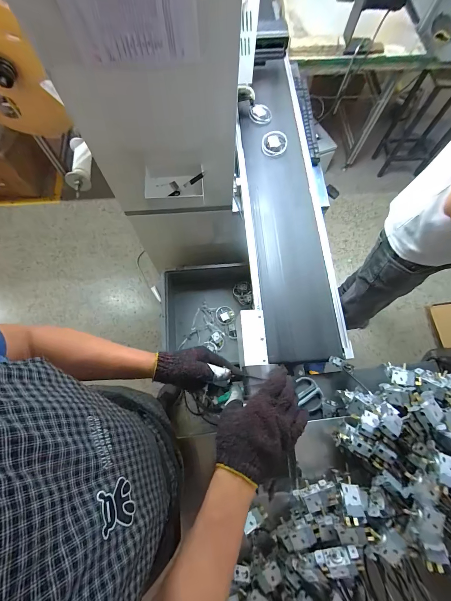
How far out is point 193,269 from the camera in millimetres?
1009

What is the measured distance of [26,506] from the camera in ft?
0.589

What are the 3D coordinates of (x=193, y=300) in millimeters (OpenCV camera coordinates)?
(-143, 7, 1099)

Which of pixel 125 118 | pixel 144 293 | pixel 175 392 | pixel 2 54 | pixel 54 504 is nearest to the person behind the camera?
pixel 54 504

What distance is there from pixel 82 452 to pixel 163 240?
876 millimetres

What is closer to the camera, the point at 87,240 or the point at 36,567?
the point at 36,567

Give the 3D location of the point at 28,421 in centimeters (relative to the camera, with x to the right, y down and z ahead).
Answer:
(-18.0, 11.2, 22.3)

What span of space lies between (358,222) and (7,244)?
2.275 metres

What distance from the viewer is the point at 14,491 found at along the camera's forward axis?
0.179 m

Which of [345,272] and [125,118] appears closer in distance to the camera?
[125,118]

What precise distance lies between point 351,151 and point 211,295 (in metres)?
1.581

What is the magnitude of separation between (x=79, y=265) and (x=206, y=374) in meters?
1.485

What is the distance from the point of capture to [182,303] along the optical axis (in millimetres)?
1089

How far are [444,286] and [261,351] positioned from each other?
1.618 metres

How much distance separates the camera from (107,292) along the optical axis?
1.508 m

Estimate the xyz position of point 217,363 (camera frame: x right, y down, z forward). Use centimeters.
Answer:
(-1.6, 12.4, 47.6)

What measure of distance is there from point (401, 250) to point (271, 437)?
69.3 centimetres

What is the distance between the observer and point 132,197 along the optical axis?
788 millimetres

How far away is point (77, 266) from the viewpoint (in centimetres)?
158.0

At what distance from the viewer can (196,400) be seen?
1.316 m

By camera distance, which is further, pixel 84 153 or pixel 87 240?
pixel 87 240

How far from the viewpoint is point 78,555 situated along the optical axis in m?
0.191

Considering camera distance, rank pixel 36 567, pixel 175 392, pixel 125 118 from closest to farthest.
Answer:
pixel 36 567
pixel 125 118
pixel 175 392
